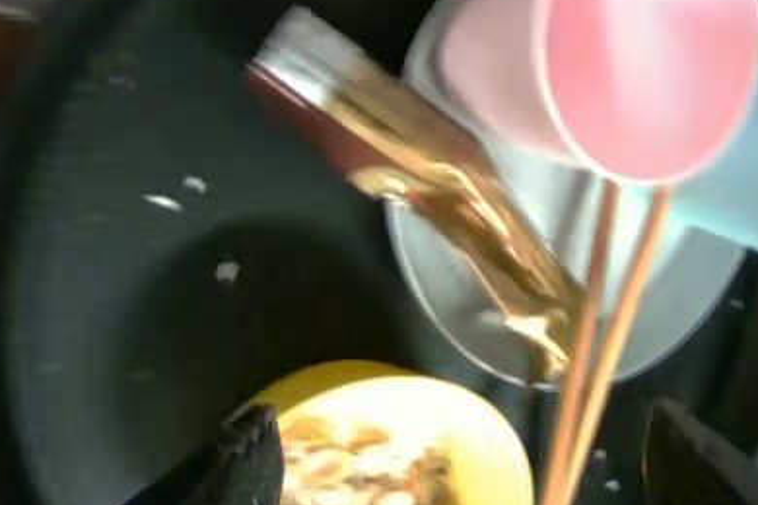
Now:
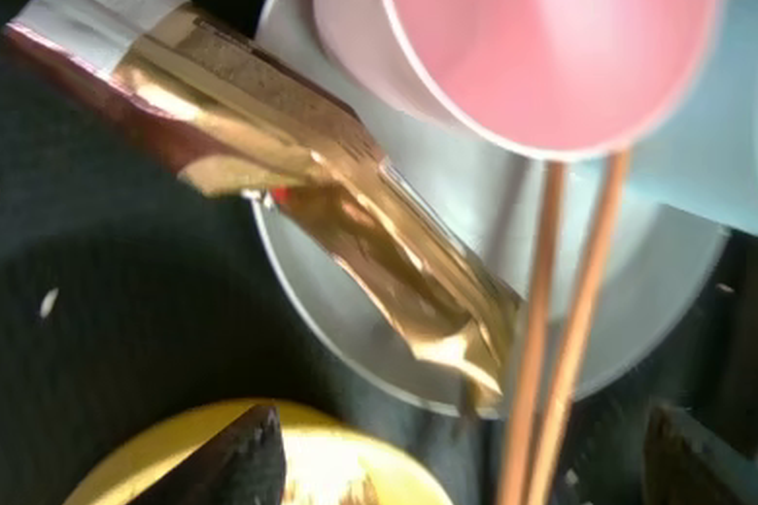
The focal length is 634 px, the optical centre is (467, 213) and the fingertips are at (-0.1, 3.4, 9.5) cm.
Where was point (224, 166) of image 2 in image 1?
[382, 173]
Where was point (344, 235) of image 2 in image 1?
[463, 233]
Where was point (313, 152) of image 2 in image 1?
[451, 168]
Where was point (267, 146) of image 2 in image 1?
[417, 161]
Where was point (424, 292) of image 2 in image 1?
[519, 280]
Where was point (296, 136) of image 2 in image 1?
[439, 156]
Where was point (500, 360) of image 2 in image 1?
[569, 337]
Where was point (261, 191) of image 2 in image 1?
[402, 195]
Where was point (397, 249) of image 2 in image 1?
[502, 246]
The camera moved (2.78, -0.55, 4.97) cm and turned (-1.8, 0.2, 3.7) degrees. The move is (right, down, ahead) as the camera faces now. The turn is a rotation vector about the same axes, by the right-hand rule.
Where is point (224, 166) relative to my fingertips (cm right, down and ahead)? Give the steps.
Match in image 1: (382, 173)
Lens distortion: small
Without the rotation = (382, 173) rotated by (1.8, -0.2, -3.7) degrees = (376, 159)
Parallax in x = 376 - 224 = 152 px
Pixels from centre = 376 - 467 = -91 px
Depth = (focal length × move right - pixels from centre × move ahead) / parallax = (634 × 2.78 - (-91) × 4.97) / 152 = (1762.52 - (-452.27)) / 152 = 2214.79 / 152 = 14.6 cm
Right of the camera = (x - centre x) × depth / focal length = (224 - 467) × 14.6 / 634 = -5.6 cm
Down from the camera = (y - centre y) × depth / focal length = (166 - 213) × 14.6 / 634 = -1.1 cm
From the fingertips = (right, down, depth) - fingertips = (-5.6, -1.1, 14.6) - (-0.1, 3.4, 9.5) = (-5.5, -4.5, 5.1) cm
Is that point where the fingertips would close? no
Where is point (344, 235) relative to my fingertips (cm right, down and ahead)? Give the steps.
Match in image 1: (463, 233)
Lens distortion: small
Without the rotation = (463, 233) rotated by (1.8, -0.2, -3.7) degrees = (461, 213)
Parallax in x = 461 - 344 = 117 px
Pixels from centre = 461 - 467 = -6 px
Depth = (focal length × move right - pixels from centre × move ahead) / parallax = (634 × 2.78 - (-6) × 4.97) / 117 = (1762.52 - (-29.82)) / 117 = 1792.34 / 117 = 15.3 cm
Right of the camera = (x - centre x) × depth / focal length = (344 - 467) × 15.3 / 634 = -3.0 cm
Down from the camera = (y - centre y) × depth / focal length = (235 - 213) × 15.3 / 634 = 0.5 cm
From the fingertips = (right, down, depth) - fingertips = (-3.0, 0.5, 15.3) - (-0.1, 3.4, 9.5) = (-2.9, -2.9, 5.8) cm
Is that point where the fingertips would close? no
